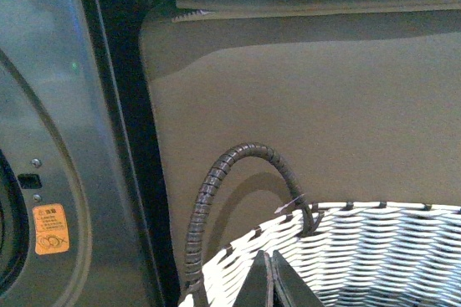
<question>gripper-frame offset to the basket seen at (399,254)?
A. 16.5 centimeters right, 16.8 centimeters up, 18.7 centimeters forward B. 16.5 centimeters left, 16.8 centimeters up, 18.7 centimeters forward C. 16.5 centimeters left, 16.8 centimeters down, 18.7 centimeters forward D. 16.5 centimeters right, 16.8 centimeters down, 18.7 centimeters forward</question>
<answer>D</answer>
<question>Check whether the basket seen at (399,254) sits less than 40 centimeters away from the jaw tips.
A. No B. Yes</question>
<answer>B</answer>
